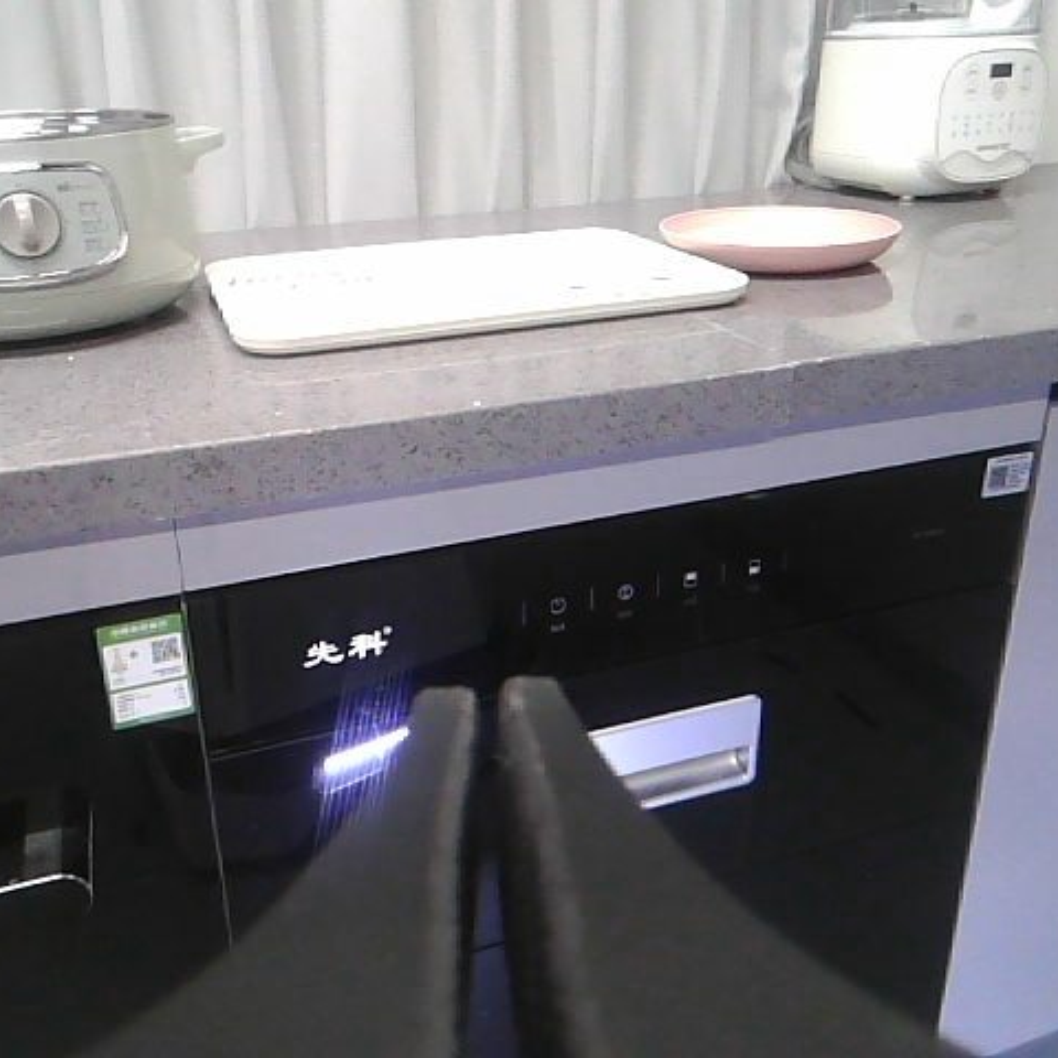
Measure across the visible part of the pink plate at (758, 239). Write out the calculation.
True size: about 17.8 cm
Endpoints: (664, 239), (893, 239)
Apparent size = 893 - 664 = 229 px
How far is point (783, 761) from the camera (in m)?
0.798
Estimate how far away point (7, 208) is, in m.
0.665
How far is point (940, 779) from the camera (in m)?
0.860
